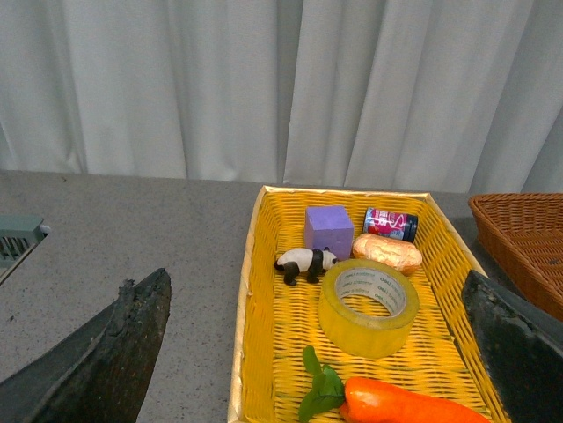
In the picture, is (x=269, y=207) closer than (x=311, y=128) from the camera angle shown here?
Yes

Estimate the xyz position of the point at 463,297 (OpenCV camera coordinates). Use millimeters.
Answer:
(53, 23, 101)

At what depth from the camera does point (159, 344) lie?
92 mm

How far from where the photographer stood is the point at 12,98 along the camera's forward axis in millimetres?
635

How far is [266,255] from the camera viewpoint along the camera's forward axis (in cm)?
49.3

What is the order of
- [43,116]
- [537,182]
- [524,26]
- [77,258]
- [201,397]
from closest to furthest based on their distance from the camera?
[201,397], [77,258], [524,26], [43,116], [537,182]

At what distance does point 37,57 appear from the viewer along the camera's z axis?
60.5 cm

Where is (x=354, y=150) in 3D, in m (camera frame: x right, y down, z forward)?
(0.142, -0.128, 0.672)

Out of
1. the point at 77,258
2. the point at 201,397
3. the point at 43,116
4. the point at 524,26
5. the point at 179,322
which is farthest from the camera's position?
the point at 43,116

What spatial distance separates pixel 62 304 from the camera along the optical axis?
442 mm

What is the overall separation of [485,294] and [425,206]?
517mm

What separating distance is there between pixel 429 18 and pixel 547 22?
0.20 metres

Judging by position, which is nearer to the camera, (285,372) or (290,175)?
(285,372)

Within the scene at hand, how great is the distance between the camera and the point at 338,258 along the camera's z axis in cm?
51.7

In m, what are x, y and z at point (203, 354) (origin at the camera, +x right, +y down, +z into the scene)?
(-0.086, 0.154, 0.391)

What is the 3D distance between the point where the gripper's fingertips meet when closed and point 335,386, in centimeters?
26.6

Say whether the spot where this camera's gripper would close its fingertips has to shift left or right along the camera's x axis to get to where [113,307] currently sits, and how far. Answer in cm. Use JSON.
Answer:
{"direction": "left", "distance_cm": 4.8}

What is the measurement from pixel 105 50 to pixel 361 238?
527 millimetres

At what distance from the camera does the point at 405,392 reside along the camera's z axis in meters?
0.33

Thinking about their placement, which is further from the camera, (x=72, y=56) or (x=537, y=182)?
(x=537, y=182)

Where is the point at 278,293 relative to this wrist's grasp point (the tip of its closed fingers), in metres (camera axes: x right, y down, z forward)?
(-0.014, 0.082, 0.365)

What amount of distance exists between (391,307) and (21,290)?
1.582 ft

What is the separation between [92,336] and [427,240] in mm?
534

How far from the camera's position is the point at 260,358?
348 millimetres

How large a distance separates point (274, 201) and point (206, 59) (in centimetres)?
27.3

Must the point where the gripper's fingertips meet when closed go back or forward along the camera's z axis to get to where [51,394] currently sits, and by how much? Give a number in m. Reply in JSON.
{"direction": "back", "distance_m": 0.044}

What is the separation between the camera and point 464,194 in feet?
2.41
